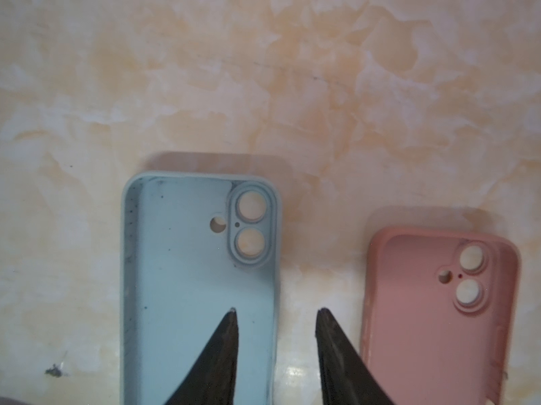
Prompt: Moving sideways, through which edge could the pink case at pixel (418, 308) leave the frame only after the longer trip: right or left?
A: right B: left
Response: B

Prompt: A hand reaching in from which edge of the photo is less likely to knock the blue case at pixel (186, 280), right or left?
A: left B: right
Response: B

